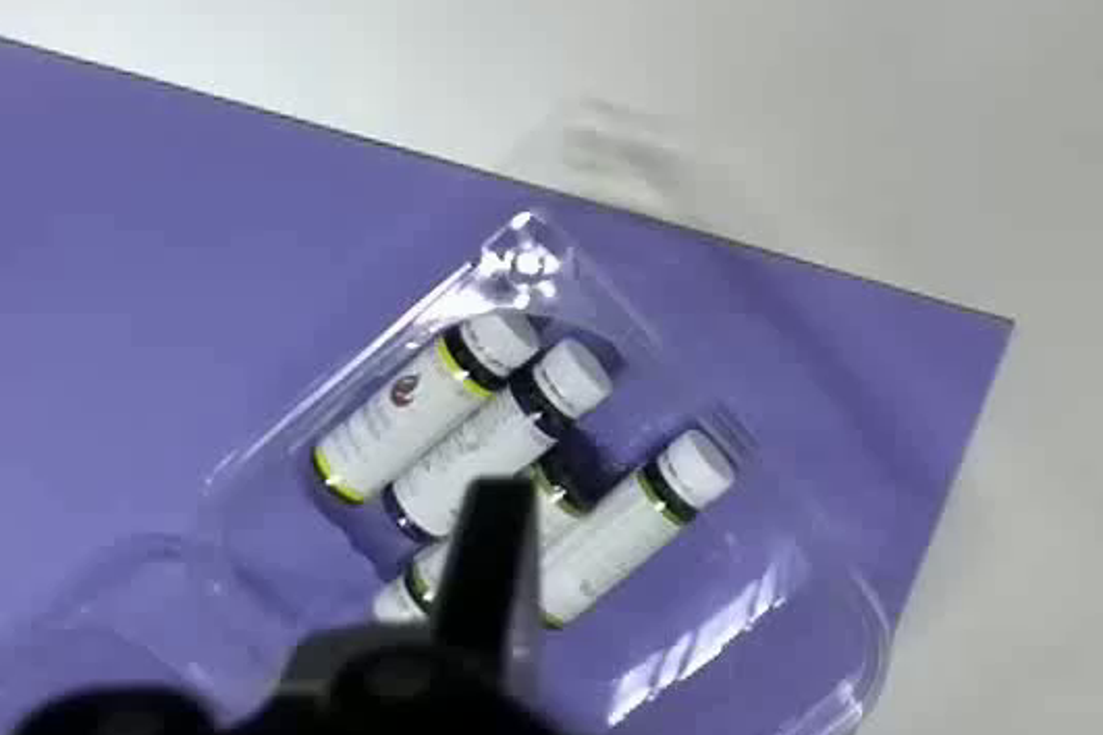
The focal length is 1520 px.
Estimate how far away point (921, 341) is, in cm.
48.2
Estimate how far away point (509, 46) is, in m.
0.448
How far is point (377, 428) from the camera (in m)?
0.464
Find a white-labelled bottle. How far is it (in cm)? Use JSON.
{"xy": [455, 376], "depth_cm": 45.7}
